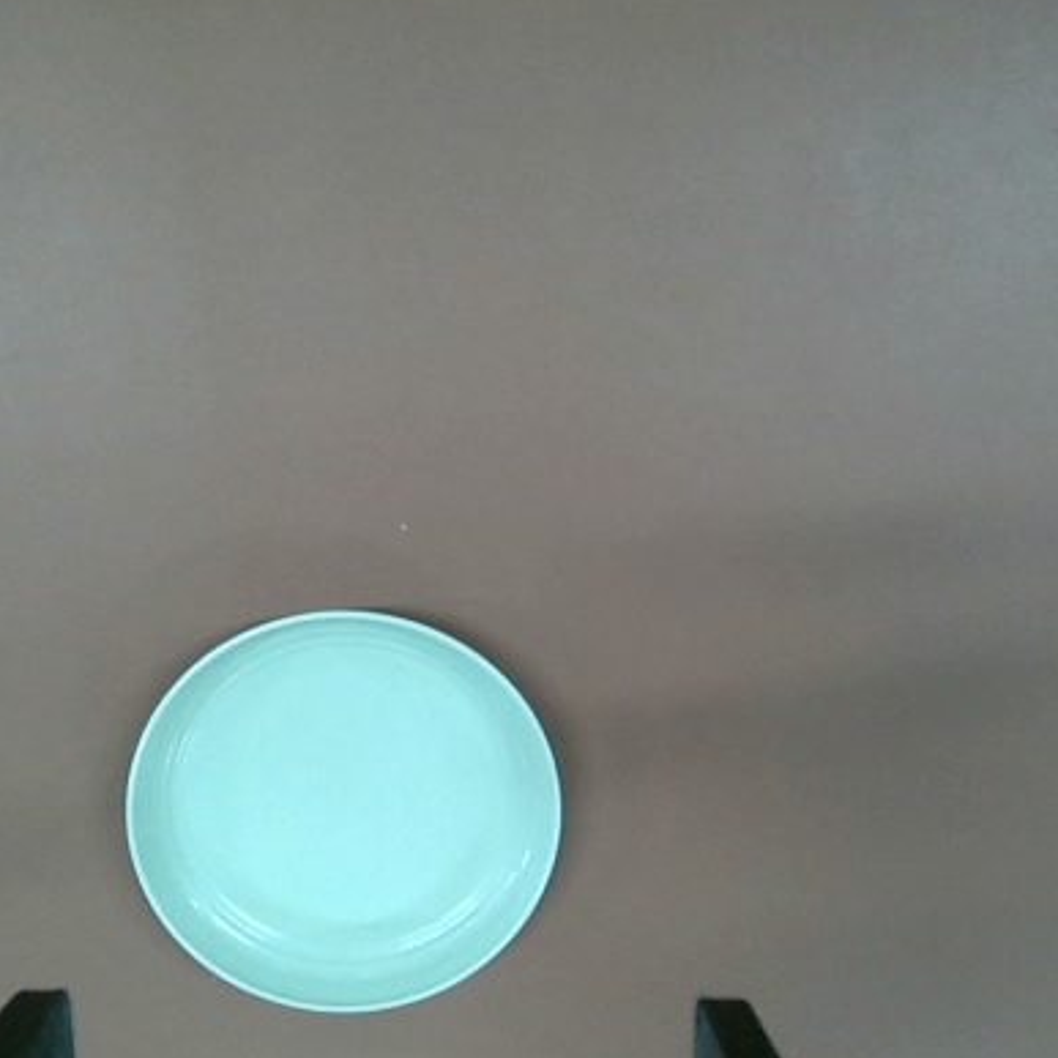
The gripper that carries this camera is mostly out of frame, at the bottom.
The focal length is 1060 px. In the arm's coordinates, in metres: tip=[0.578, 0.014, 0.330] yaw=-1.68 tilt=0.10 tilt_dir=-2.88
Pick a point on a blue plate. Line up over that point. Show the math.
Blue plate: pixel (343, 783)
Going straight down, the gripper lands at: (405, 626)
Offset right in the picture ≈ -0.031 m
Offset up in the picture ≈ -0.080 m
Picture right, in the arm's axes = (cos(yaw), sin(yaw)) = (cos(-1.68), sin(-1.68)) = (-0.109, -0.994)
Picture up, in the arm's axes = (-sin(yaw), cos(yaw)) = (0.994, -0.109)
Move = offset right × picture right + offset up × picture up = -0.031 × (-0.109, -0.994) + (-0.080) × (0.994, -0.109) = (-0.076, 0.040) m
Target = tip + move = (0.578, 0.014) + (-0.076, 0.040) = (0.502, 0.054) m
Length of the move = √((-0.076)² + 0.040²) = 0.086 m
Lined up before the move (within 0.02 m)? 0.086 ≥ 0.02, so no
